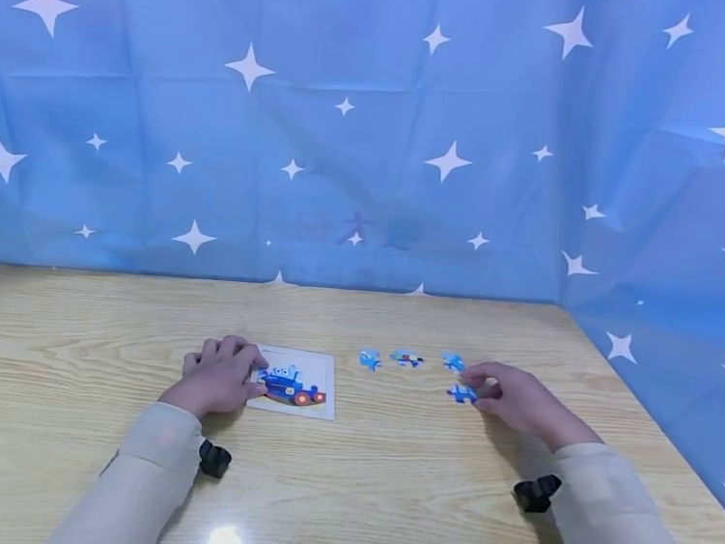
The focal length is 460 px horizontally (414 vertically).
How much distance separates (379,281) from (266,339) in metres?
0.234

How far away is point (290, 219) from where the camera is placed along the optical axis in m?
0.690

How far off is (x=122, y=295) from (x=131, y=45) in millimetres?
382

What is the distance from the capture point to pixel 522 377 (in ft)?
2.012

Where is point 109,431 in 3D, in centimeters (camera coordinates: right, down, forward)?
(-28.2, 20.4, 47.4)

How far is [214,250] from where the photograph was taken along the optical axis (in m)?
0.680

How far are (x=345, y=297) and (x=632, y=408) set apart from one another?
41.6 centimetres

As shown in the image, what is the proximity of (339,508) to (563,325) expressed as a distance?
20.33 inches

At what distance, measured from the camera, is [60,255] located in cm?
62.5

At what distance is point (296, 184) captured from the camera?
0.663 metres

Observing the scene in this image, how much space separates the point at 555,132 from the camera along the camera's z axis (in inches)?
26.64

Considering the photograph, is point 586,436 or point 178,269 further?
point 178,269

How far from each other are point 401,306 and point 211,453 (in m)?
0.428

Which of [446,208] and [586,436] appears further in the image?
[446,208]

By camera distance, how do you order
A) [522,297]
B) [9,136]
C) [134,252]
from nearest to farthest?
1. [9,136]
2. [134,252]
3. [522,297]

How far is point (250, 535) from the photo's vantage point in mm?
443

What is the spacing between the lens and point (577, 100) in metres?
0.608

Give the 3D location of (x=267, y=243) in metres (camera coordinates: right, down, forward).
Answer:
(-0.147, -0.049, 0.705)

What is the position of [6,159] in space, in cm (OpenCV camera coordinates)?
(-43.3, -15.4, 47.5)

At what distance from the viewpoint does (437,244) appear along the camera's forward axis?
0.766 m

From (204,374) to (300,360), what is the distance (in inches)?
6.34

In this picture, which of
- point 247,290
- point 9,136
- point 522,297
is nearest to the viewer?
point 9,136

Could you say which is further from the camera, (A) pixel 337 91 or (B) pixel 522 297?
(B) pixel 522 297
